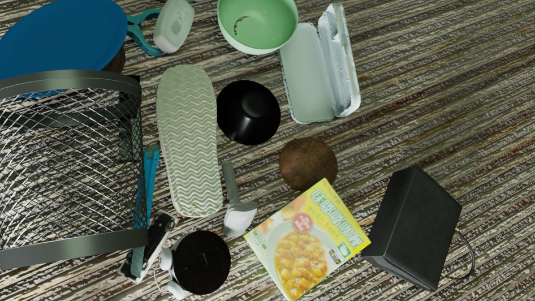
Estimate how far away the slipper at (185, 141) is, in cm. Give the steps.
Edges: (182, 64), (194, 217)
True size across the view ≈ 25.5 cm
Size in the image = √((194 - 182)² + (217 - 64)²) = 153 px
Focal length ≈ 520 px
Distance from the camera = focal length × true size / size in the image = 520 × 25.5 / 153 = 86.7 cm
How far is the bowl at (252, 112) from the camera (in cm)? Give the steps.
Edges: (248, 80), (248, 145)
True size across the view ≈ 11.4 cm
Size in the image = 145 - 80 = 65 px
Distance from the camera = focal length × true size / size in the image = 520 × 11.4 / 65 = 91.2 cm
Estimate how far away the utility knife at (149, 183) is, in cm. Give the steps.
Edges: (153, 144), (135, 276)
True size across the view ≈ 20.6 cm
Size in the image = √((153 - 135)² + (276 - 144)²) = 133 px
Distance from the camera = focal length × true size / size in the image = 520 × 20.6 / 133 = 80.5 cm
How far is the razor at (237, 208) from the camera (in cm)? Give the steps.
Edges: (230, 161), (232, 238)
True size across the view ≈ 12.7 cm
Size in the image = √((232 - 230)² + (238 - 161)²) = 77 px
Distance from the camera = focal length × true size / size in the image = 520 × 12.7 / 77 = 85.8 cm
